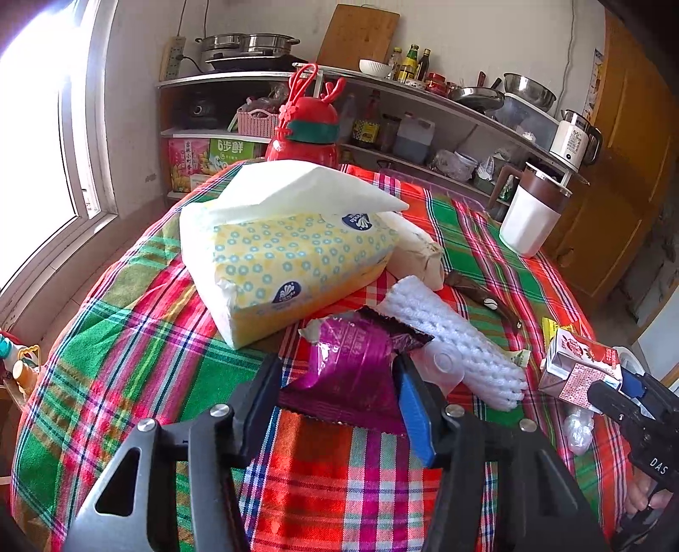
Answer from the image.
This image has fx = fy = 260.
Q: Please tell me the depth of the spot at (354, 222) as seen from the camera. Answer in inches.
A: I'd say 6.7 in.
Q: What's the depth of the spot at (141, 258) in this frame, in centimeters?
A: That's 17.5 cm.
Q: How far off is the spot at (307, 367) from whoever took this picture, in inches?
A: I'd say 5.8 in.
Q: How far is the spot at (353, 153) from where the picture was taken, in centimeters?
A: Maybe 111.8 cm.
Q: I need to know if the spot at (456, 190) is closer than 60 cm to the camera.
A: no
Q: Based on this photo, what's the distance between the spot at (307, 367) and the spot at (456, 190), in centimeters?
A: I get 122.7 cm.
